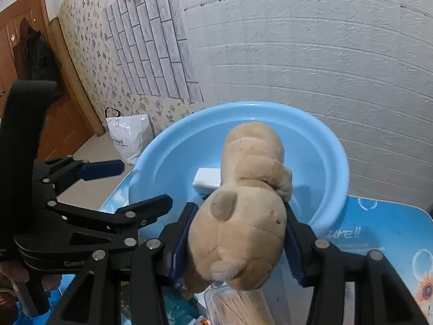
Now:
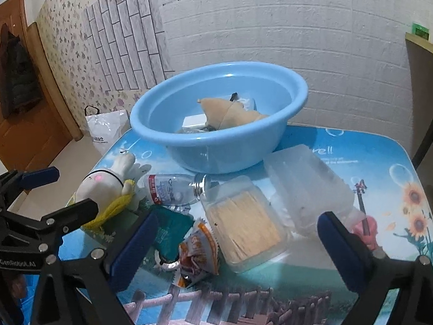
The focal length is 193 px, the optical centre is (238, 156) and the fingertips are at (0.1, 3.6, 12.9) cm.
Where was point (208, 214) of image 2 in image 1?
[212, 305]
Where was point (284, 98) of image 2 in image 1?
[317, 168]
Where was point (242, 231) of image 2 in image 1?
out of view
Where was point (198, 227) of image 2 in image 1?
[200, 322]
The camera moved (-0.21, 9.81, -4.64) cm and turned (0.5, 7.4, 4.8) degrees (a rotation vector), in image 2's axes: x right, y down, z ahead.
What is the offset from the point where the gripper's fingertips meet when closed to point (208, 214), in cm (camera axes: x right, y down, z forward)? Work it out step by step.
Match in image 1: (212, 305)
Lens distortion: too large to triangulate
Depth by eye ≈ 20.3 cm
Right of the camera ≈ -3.2 cm
Down from the camera ≈ 6.4 cm
From the fingertips = (right, down, depth) - fingertips = (-3.2, 6.4, 20.3) - (0.1, 3.6, 12.9) = (-3.3, 2.8, 7.4) cm
Between the fingers? no
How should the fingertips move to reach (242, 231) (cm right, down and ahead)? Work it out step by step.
Match in image 1: out of view, so can't triangulate
Depth by eye ≈ 17.9 cm
Right of the camera ≈ 0.5 cm
Down from the camera ≈ 7.3 cm
From the fingertips = (right, down, depth) - fingertips = (0.5, 7.3, 17.9) - (0.1, 3.6, 12.9) = (0.4, 3.7, 5.0) cm
Between the fingers? no
